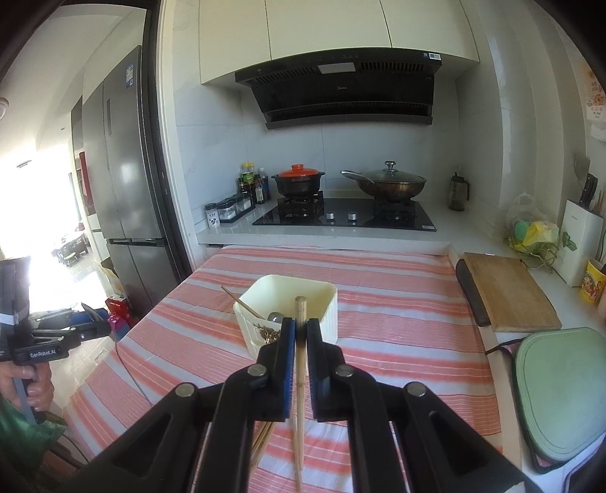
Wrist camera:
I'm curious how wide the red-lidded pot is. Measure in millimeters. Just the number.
198
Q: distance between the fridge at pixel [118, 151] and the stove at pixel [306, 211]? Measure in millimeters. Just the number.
1052
